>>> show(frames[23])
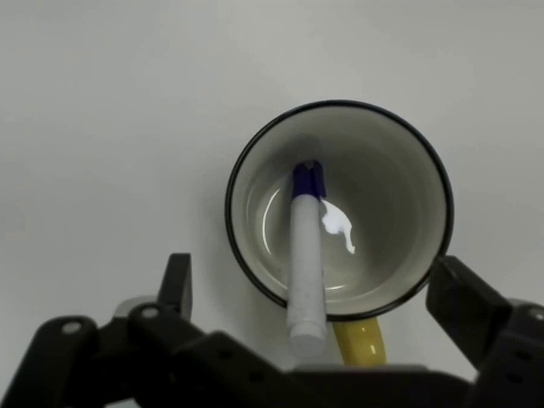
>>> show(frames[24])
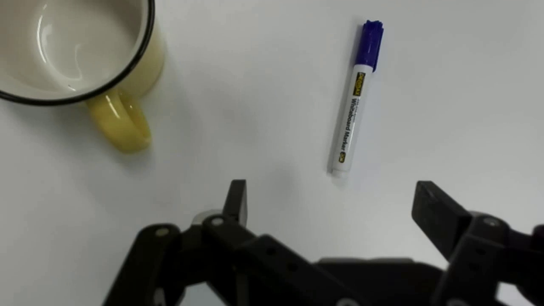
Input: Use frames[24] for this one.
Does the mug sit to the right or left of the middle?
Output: left
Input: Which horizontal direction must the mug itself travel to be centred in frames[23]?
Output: left
